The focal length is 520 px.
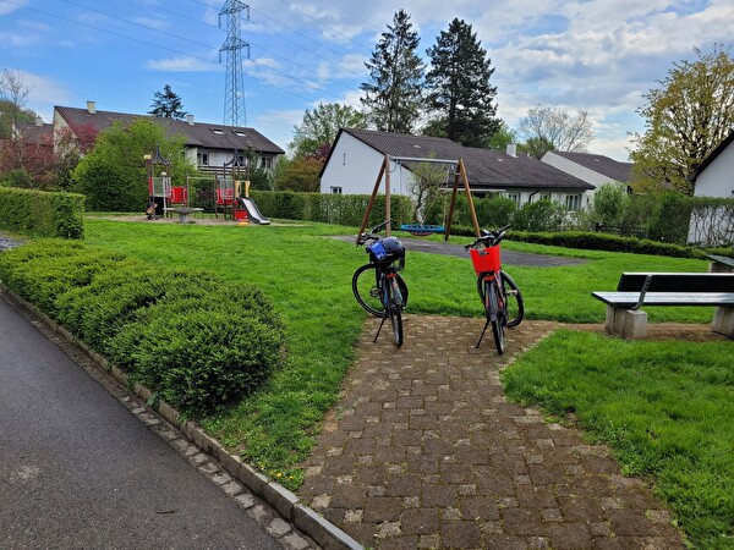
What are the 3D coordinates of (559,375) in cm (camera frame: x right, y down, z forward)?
(162, 85, 440)

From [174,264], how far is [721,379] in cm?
913

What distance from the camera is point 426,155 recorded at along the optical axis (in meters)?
31.1

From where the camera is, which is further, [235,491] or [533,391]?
[533,391]

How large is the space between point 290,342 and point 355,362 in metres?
0.83

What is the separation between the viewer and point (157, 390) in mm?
4426

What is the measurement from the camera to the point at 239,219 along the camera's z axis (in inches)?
885

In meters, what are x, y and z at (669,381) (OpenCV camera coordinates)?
(2.45, 0.87, 4.25)

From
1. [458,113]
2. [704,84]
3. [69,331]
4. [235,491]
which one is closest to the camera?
[235,491]

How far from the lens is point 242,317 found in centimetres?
498

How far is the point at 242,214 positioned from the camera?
22.6 metres

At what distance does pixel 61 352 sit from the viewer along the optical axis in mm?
5988

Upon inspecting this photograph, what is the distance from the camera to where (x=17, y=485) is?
129 inches

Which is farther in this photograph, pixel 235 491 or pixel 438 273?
pixel 438 273

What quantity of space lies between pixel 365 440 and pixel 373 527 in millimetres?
871

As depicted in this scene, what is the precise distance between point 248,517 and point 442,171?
20.2m

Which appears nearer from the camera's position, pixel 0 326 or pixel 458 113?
pixel 0 326

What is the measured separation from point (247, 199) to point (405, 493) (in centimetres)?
2147

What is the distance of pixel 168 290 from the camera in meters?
5.92

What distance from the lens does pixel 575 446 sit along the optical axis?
11.1 feet

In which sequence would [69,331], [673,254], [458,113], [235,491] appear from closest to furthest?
[235,491] → [69,331] → [673,254] → [458,113]

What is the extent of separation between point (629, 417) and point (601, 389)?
20.5 inches

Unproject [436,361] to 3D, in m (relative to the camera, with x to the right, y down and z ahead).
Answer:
(0.67, 0.83, 5.07)
